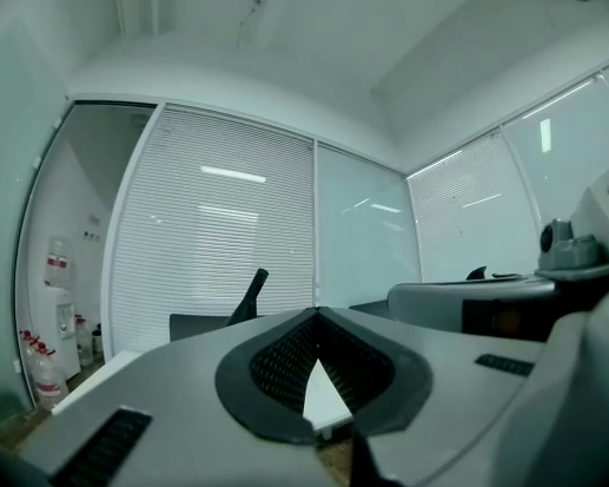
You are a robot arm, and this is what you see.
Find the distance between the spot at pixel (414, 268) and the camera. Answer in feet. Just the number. 5.4
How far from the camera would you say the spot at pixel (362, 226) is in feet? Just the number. 4.7
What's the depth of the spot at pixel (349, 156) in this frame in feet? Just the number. 4.9
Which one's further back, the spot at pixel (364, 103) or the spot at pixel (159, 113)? spot at pixel (364, 103)
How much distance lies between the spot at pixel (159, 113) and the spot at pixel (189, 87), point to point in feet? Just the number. 1.1
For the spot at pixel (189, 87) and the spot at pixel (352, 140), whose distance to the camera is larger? spot at pixel (352, 140)
